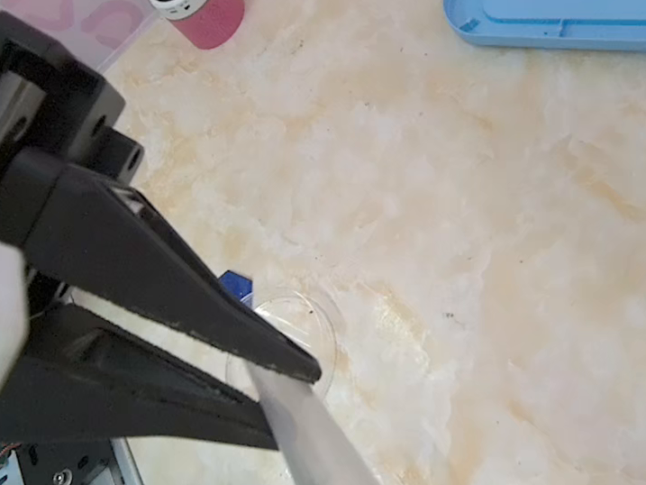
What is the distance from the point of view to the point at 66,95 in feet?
0.520

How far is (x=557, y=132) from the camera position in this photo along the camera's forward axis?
0.380 metres

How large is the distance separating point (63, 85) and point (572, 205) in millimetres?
300

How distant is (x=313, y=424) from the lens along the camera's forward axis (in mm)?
146

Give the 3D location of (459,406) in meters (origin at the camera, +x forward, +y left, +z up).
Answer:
(0.356, -0.083, -0.091)

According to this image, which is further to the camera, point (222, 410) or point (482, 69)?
point (482, 69)

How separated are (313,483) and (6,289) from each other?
0.070 m

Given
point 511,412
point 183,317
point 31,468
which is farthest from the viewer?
point 31,468

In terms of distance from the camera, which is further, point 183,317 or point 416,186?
point 416,186

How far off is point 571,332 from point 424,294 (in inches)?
3.74

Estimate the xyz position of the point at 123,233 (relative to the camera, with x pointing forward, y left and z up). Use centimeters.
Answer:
(14.3, 4.3, 0.2)

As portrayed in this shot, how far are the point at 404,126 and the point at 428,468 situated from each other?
221 mm

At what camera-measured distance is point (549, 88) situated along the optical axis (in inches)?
15.46

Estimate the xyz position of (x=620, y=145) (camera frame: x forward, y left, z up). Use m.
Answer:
(0.356, -0.187, 0.057)

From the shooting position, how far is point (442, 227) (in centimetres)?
39.9

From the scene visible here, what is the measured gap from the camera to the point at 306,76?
1.657ft

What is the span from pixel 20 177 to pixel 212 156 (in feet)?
1.296

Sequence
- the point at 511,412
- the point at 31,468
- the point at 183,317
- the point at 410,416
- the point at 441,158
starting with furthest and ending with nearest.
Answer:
the point at 31,468 → the point at 441,158 → the point at 410,416 → the point at 511,412 → the point at 183,317

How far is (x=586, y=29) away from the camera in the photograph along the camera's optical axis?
39.0cm

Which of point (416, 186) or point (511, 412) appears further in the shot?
point (416, 186)

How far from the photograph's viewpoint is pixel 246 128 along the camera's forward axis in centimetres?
51.7

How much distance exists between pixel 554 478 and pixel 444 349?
93mm

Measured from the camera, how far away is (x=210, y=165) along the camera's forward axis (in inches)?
20.56
